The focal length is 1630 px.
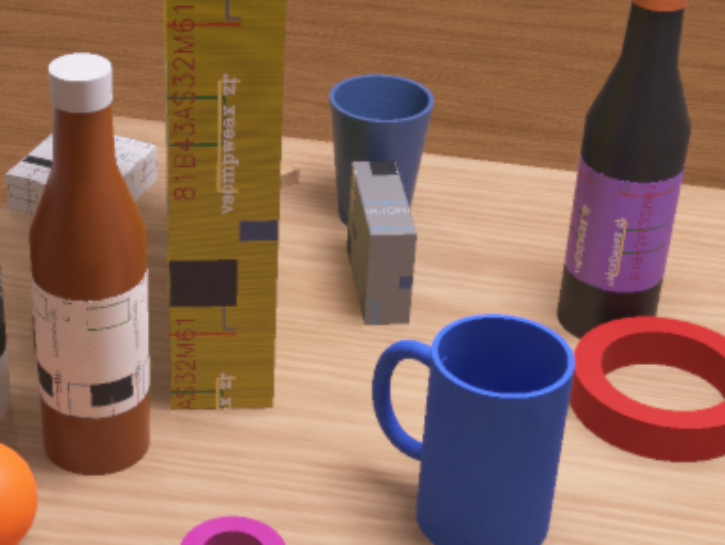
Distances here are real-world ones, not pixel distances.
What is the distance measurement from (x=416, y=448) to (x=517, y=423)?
9.3 centimetres

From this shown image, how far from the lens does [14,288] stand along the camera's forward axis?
102.7 centimetres

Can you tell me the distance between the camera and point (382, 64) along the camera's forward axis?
9.600ft

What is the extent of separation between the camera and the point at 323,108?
2776 millimetres

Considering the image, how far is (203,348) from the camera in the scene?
0.910 m

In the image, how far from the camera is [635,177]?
0.946 meters

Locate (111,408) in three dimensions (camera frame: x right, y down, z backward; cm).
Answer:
(-13.3, 7.2, -85.8)

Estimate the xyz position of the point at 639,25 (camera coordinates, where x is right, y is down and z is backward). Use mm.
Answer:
(152, -136, -916)

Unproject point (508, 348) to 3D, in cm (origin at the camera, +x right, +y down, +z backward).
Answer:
(7.5, 3.9, -85.0)

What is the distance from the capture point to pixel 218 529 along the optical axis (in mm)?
823

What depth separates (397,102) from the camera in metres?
1.108

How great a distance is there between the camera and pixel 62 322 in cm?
82.6

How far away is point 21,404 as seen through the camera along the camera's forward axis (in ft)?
3.043
